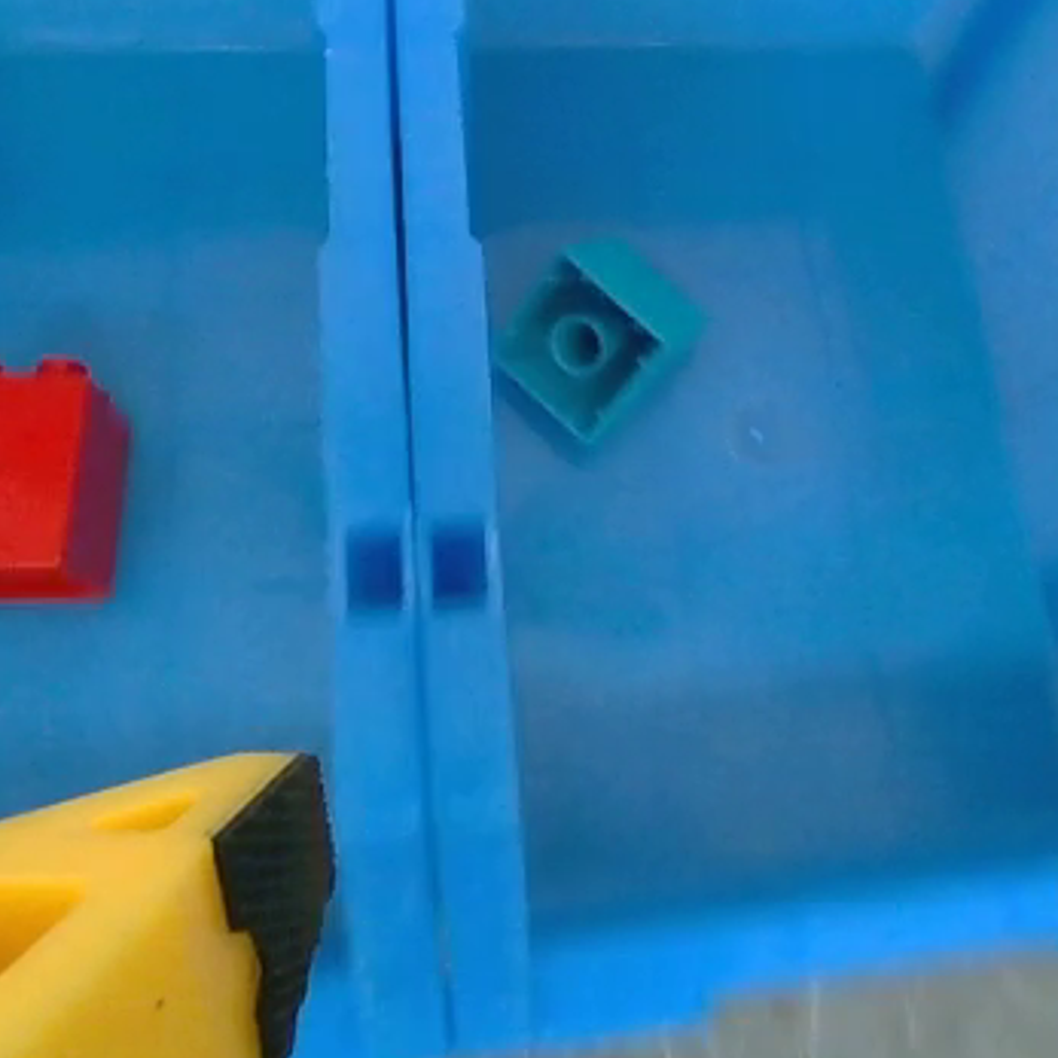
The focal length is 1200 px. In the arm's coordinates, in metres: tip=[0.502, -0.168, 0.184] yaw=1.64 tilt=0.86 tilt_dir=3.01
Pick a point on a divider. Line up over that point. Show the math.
Divider: at (382, 239)
Where the gripper would land: (537, 843)
Gap right in the image: about -0.034 m
Gap up in the image: about 0.078 m
Image right, in the arm's axes = (cos(yaw), sin(yaw)) = (cos(1.64), sin(1.64)) = (-0.069, 0.998)
Image up, in the arm's axes = (-sin(yaw), cos(yaw)) = (-0.998, -0.069)
Move = gap right * image right + gap up * image up = -0.034 * (-0.069, 0.998) + 0.078 * (-0.998, -0.069) = (-0.075, -0.039) m
Target = tip + move = (0.502, -0.168) + (-0.075, -0.039) = (0.427, -0.207) m
Distance to move = sqrt((-0.075)^2 + (-0.039)^2) = 0.085 m
Lined up already (within 0.02 m)? 0.085 >= 0.02, so no
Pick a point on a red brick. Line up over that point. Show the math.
Red brick: at (7, 483)
Where the gripper would land: (537, 843)
Gap right in the image: about -0.104 m
Gap up in the image: about 0.062 m
Image right, in the arm's axes = (cos(yaw), sin(yaw)) = (cos(1.64), sin(1.64)) = (-0.069, 0.998)
Image up, in the arm's axes = (-sin(yaw), cos(yaw)) = (-0.998, -0.069)
Move = gap right * image right + gap up * image up = -0.104 * (-0.069, 0.998) + 0.062 * (-0.998, -0.069) = (-0.055, -0.108) m
Target = tip + move = (0.502, -0.168) + (-0.055, -0.108) = (0.447, -0.276) m
Distance to move = sqrt((-0.055)^2 + (-0.108)^2) = 0.121 m
Lined up already (within 0.02 m)? 0.121 >= 0.02, so no
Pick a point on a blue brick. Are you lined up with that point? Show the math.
Blue brick: at (599, 343)
Where the gripper would land: (537, 843)
Gap right in the image: about 0.008 m
Gap up in the image: about 0.105 m
Image right, in the arm's axes = (cos(yaw), sin(yaw)) = (cos(1.64), sin(1.64)) = (-0.069, 0.998)
Image up, in the arm's axes = (-sin(yaw), cos(yaw)) = (-0.998, -0.069)
Move = gap right * image right + gap up * image up = 0.008 * (-0.069, 0.998) + 0.105 * (-0.998, -0.069) = (-0.105, 0.001) m
Target = tip + move = (0.502, -0.168) + (-0.105, 0.001) = (0.397, -0.167) m
Distance to move = sqrt((-0.105)^2 + 0.001^2) = 0.105 m
Lined up (within 0.02 m)? 0.105 >= 0.02, so no
